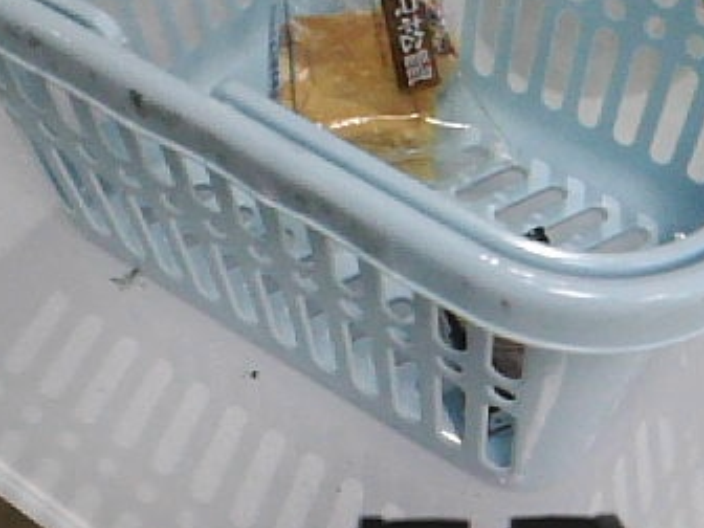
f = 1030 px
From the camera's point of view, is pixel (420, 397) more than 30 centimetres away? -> Yes.
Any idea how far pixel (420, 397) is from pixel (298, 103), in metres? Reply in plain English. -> The segment joining pixel (420, 397) and pixel (298, 103) has a length of 0.151 metres.
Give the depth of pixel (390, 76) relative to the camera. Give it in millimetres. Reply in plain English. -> In this image, the depth of pixel (390, 76) is roughly 456 millimetres.
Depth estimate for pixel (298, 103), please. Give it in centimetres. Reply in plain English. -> The estimated depth of pixel (298, 103) from the camera is 45.1 centimetres.
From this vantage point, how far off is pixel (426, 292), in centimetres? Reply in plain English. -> Looking through the camera, pixel (426, 292) is about 24.7 centimetres away.
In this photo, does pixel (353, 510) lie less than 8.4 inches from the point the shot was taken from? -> No.
